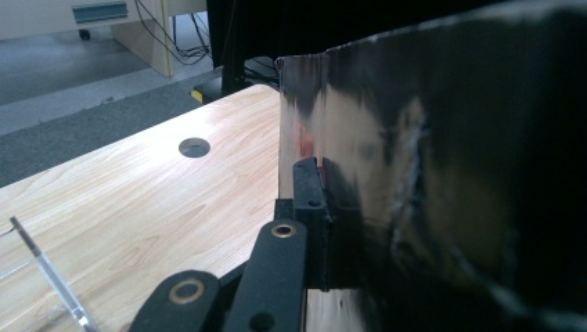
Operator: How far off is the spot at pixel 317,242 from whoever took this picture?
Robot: In this image, the depth of the spot at pixel 317,242 is roughly 3.2 inches.
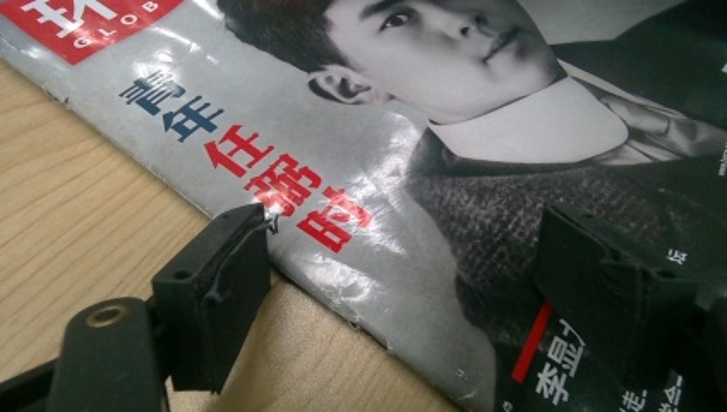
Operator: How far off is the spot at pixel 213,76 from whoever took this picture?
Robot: In this image, the depth of the spot at pixel 213,76 is roughly 5.2 inches.
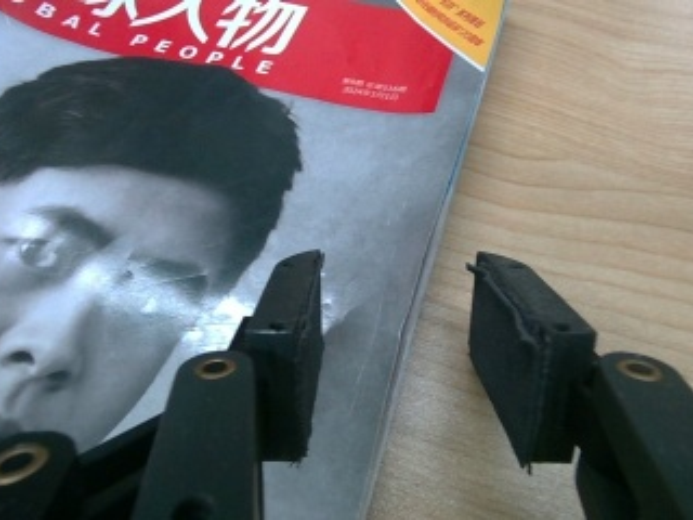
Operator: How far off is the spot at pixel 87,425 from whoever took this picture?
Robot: In this image, the depth of the spot at pixel 87,425 is roughly 4.0 inches.
